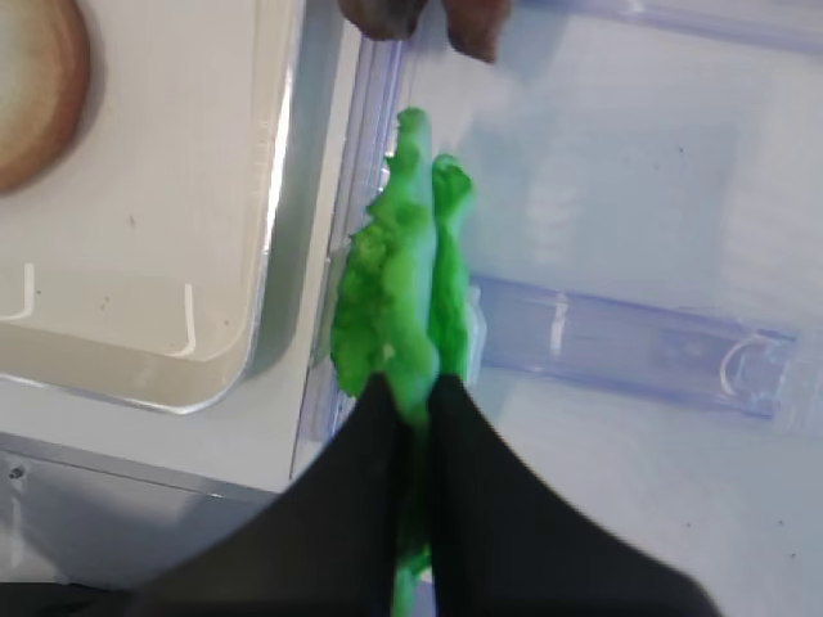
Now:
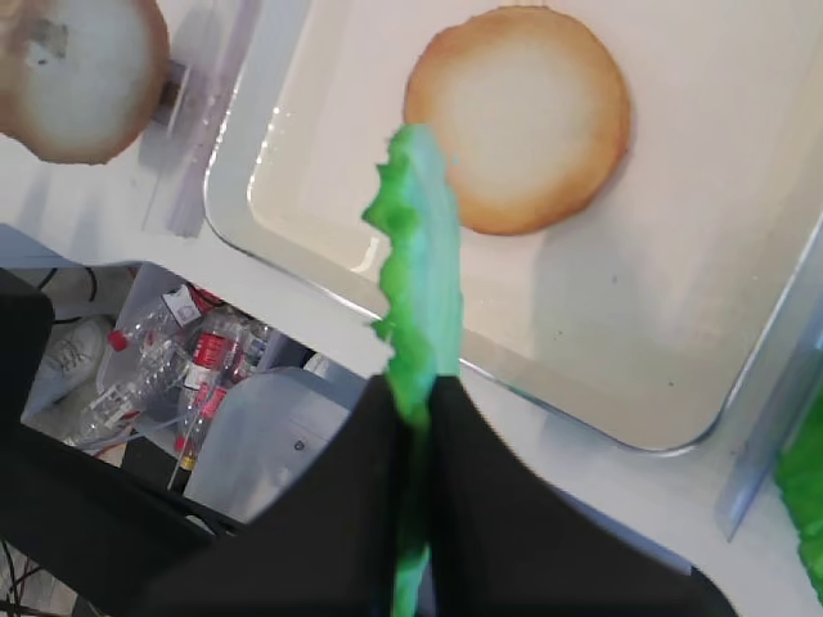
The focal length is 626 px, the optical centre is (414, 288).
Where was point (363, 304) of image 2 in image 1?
out of view
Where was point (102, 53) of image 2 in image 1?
out of view
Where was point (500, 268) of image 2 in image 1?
[3, 238]
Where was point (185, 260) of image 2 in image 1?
out of view
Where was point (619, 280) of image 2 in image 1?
[139, 221]
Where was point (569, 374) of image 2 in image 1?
[121, 343]
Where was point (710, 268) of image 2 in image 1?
[227, 183]
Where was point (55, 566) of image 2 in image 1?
out of view
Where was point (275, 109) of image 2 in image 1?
out of view
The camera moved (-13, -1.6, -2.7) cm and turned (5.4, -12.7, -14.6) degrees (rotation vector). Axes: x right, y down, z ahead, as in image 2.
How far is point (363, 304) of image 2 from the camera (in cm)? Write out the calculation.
In image 1: out of view, so can't triangulate
Depth by eye ≈ 29.5 cm
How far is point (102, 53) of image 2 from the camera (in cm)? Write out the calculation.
In image 1: out of view, so can't triangulate
Depth by eye ≈ 29.0 cm
